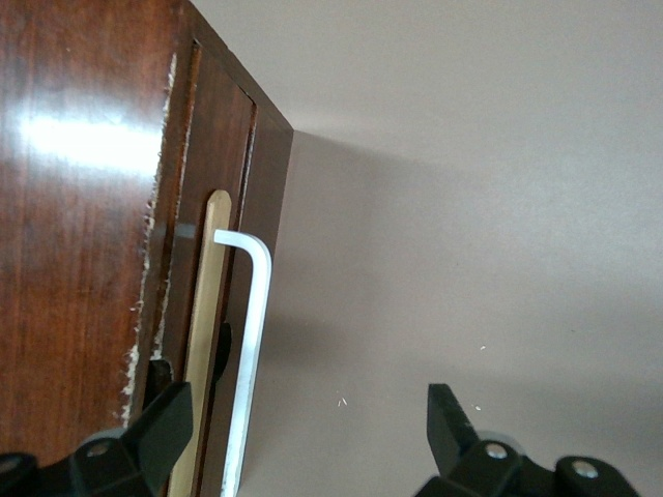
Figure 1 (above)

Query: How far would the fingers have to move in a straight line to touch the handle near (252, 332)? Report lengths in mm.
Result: 63 mm.
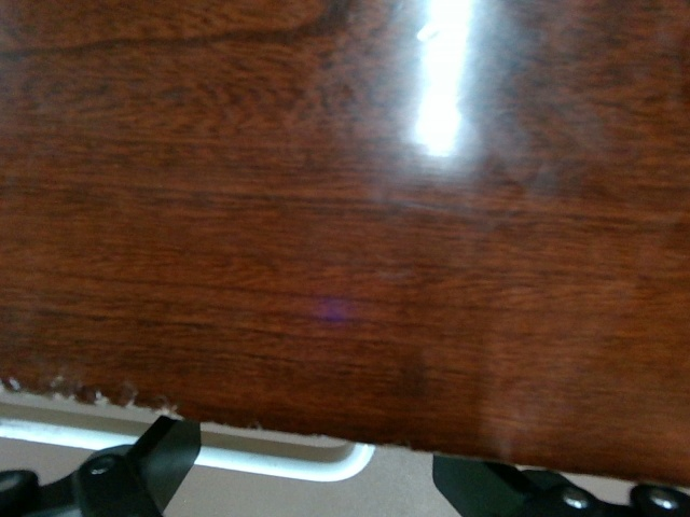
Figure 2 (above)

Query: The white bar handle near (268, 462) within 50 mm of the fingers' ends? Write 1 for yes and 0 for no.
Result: 1
